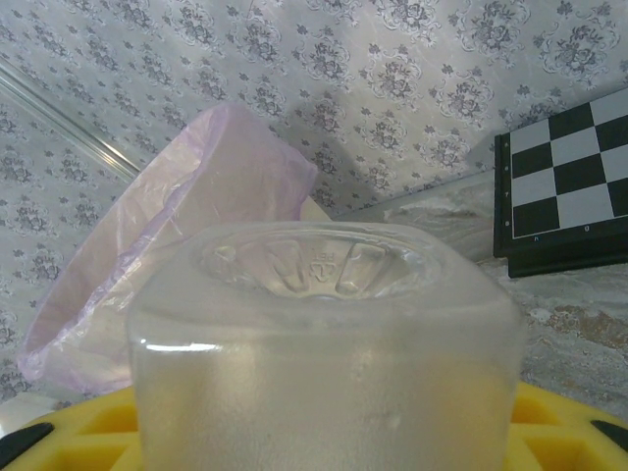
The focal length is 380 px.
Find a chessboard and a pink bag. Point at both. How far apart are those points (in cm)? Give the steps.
Chessboard: at (561, 166), depth ≈ 37.8 cm
Pink bag: at (226, 171), depth ≈ 25.7 cm
Gap across the image ≈ 30.6 cm
Depth gap = 37.8 - 25.7 = 12.1 cm
Distance = sqrt(gap across the image^2 + depth gap^2) = sqrt(30.6^2 + 12.1^2) = 32.9 cm
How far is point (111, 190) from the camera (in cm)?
74.4
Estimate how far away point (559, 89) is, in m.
0.411
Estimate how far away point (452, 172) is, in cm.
54.7
